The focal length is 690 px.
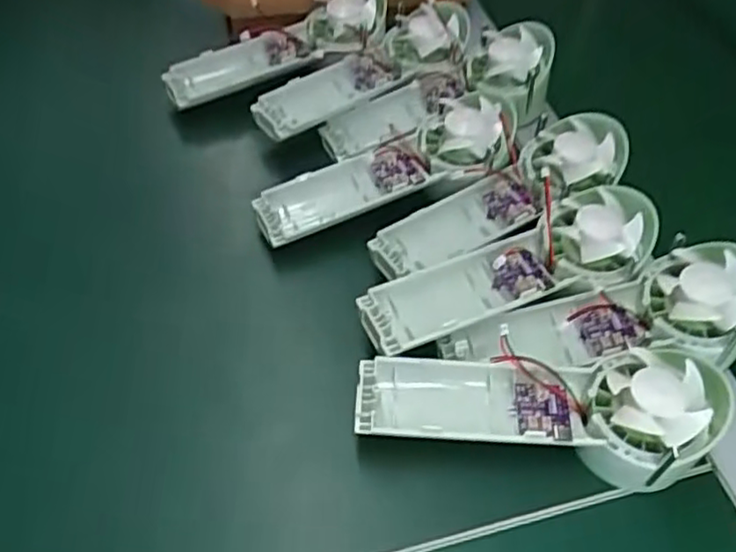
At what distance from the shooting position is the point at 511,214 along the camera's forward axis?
419 mm

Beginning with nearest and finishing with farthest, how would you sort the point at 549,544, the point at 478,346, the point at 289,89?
the point at 549,544, the point at 478,346, the point at 289,89

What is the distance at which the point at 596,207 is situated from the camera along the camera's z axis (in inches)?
15.71

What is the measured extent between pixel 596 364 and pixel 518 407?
49 millimetres

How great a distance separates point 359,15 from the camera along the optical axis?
0.490 metres

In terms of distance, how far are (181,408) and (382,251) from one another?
2.436 feet

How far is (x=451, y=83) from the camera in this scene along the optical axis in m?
0.496

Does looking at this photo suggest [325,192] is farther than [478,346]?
Yes

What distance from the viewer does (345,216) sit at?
429 mm

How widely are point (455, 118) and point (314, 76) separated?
0.372ft

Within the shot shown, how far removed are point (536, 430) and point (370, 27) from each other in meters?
0.331

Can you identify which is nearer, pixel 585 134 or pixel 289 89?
pixel 585 134

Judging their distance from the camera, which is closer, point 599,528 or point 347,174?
point 599,528

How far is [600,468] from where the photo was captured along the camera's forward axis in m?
0.340

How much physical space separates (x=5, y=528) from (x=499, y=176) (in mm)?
1370

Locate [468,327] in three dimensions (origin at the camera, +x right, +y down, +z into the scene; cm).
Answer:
(5.5, 2.8, 37.7)

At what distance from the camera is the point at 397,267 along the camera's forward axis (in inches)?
15.65

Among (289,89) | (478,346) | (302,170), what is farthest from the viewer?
(289,89)

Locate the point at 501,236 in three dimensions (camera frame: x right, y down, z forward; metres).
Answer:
(0.079, -0.023, 0.407)

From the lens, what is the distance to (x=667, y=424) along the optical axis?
318 mm

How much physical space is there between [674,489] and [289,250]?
252 mm

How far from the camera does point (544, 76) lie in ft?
1.617

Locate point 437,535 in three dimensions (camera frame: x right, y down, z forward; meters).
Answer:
(0.033, 0.124, 0.328)
